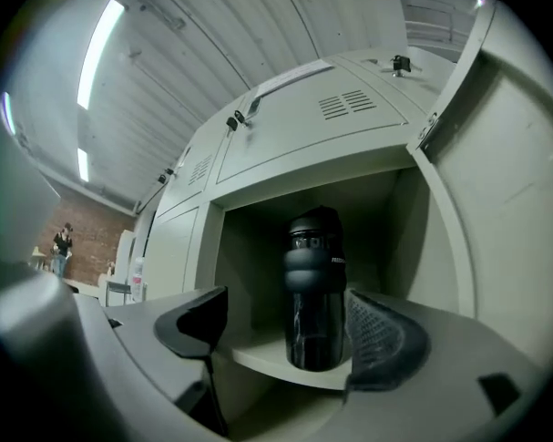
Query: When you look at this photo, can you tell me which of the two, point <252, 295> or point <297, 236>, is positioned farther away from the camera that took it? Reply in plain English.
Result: In terms of distance to the camera, between point <252, 295> and point <297, 236> the larger belongs to point <252, 295>.
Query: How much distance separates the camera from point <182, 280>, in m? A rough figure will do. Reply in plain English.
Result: Measured from the camera, point <182, 280> is 0.17 m away.
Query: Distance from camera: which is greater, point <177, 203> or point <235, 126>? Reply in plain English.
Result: Of the pair point <177, 203> and point <235, 126>, the one farther out is point <177, 203>.
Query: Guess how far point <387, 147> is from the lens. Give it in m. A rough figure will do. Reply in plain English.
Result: Along the camera's viewing axis, point <387, 147> is 0.10 m out.
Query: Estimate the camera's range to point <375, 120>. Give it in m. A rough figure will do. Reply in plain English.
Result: The camera sees point <375, 120> at a depth of 0.11 m.
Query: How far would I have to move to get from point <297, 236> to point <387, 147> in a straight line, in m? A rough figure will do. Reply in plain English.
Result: The real-world distance between point <297, 236> and point <387, 147> is approximately 0.15 m.
